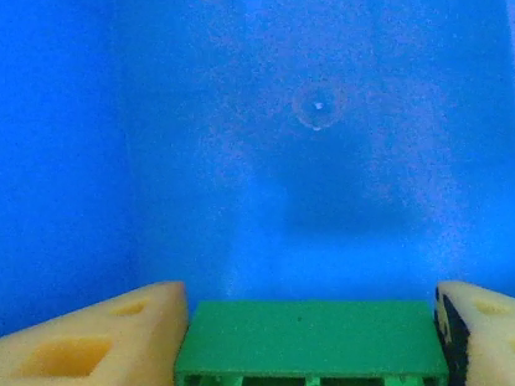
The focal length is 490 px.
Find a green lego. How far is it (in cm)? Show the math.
Location: (310, 356)
Endpoints: (176, 360), (444, 360)
Apparent span = 444 − 176 = 268 px
Physical span ≈ 4.5 cm
Depth = focal length × physical span / apparent span = 490 × 4.5 / 268 = 8.2 cm
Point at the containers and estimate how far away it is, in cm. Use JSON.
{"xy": [320, 13], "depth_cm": 15.6}
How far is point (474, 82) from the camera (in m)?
0.153
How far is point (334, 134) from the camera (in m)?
0.154
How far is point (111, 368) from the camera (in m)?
0.062
